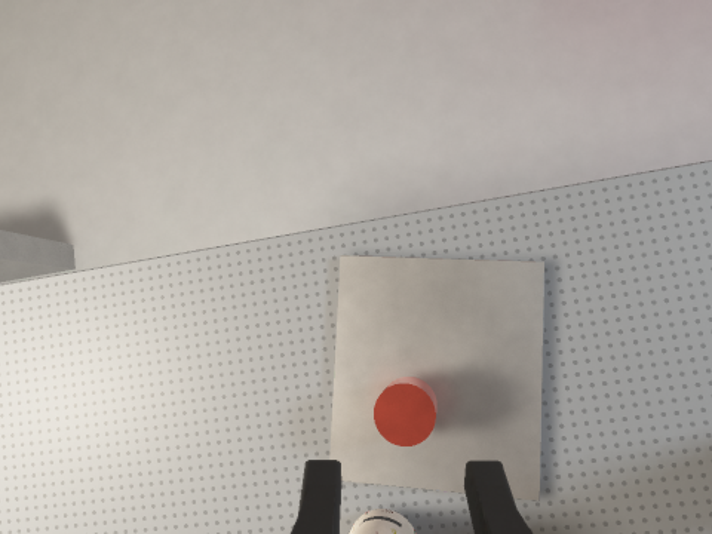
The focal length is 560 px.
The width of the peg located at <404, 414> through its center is 52mm.
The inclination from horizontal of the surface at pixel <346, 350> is 0°.
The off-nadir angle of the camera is 11°.
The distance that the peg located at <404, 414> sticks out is 58mm.
